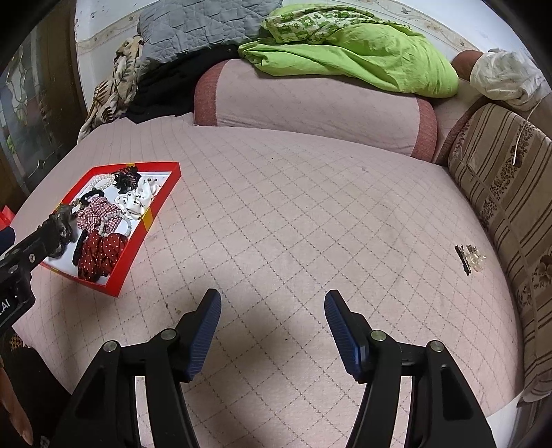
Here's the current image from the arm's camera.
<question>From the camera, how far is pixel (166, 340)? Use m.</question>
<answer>I'd say 0.068 m.</answer>
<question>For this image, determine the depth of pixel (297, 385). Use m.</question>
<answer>Approximately 0.172 m.</answer>
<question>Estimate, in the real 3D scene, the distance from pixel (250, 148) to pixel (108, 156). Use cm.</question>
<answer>They're about 42.1 cm apart.</answer>
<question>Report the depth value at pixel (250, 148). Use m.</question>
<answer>0.456 m from the camera.</answer>
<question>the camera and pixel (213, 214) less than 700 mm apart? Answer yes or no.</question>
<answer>yes</answer>
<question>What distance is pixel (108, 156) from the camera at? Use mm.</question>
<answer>Pixel (108, 156) sits about 438 mm away.</answer>
